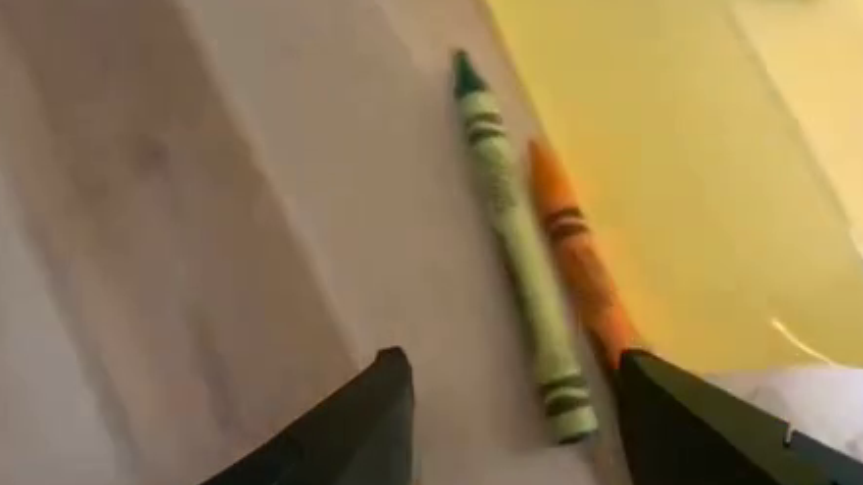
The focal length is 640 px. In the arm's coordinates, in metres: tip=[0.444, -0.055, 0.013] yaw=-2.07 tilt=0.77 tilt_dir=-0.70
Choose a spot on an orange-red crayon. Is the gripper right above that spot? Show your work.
Orange-red crayon: pixel (599, 305)
Spot straight below the gripper: (496, 398)
Offset right in the picture ≈ 0.023 m
Offset up in the picture ≈ 0.021 m
Picture right, in the arm's axes = (cos(yaw), sin(yaw)) = (cos(-2.07), sin(-2.07)) = (-0.479, -0.878)
Picture up, in the arm's axes = (-sin(yaw), cos(yaw)) = (0.878, -0.479)
Move = offset right × picture right + offset up × picture up = 0.023 × (-0.479, -0.878) + 0.021 × (0.878, -0.479) = (0.007, -0.030) m
New position = tip + move = (0.444, -0.055) + (0.007, -0.030) = (0.451, -0.085) m
Length of the move = √(0.007² + (-0.030)²) = 0.031 m
Lined up (within 0.02 m)? 0.031 ≥ 0.02, so no
